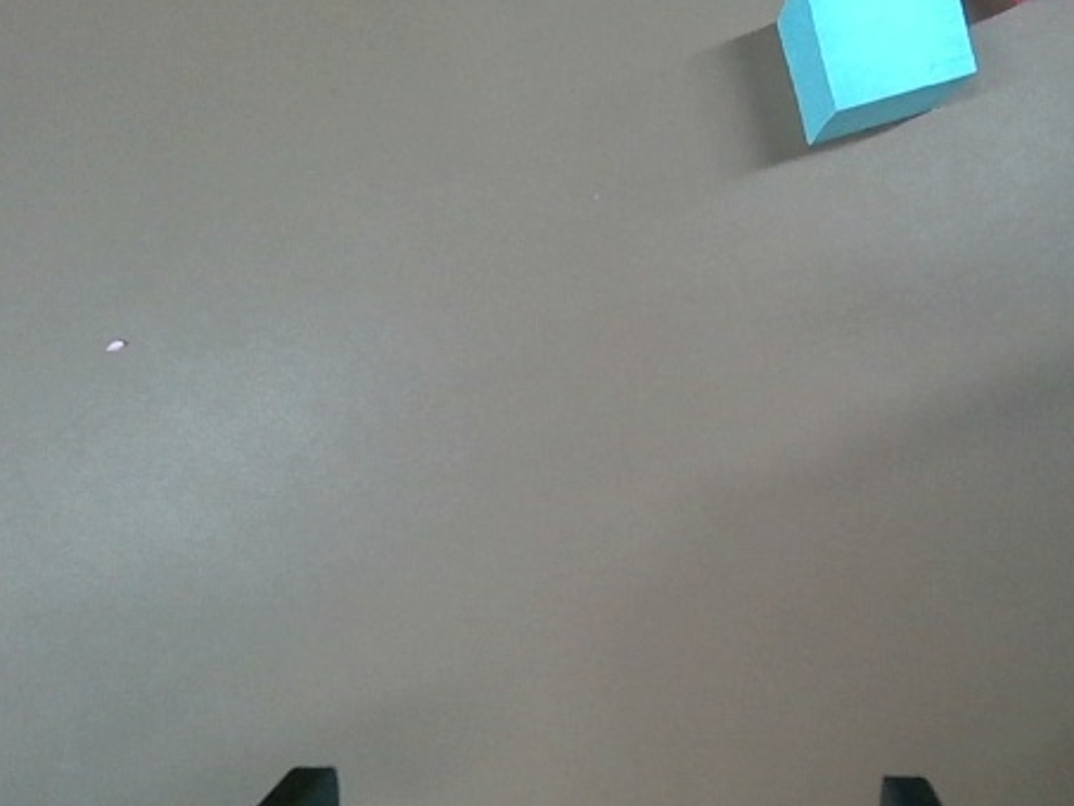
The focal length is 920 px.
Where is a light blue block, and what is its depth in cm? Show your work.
Location: (876, 36)
Edge pixels: (788, 60), (962, 10)
Apparent span = √((962 - 788)² + (60 - 10)²) = 181 px
Physical span ≈ 7.4 cm
Depth = focal length × physical span / apparent span = 920 × 7.4 / 181 = 37.6 cm
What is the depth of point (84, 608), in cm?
44.2
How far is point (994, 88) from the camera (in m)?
0.435
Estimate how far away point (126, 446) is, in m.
0.434
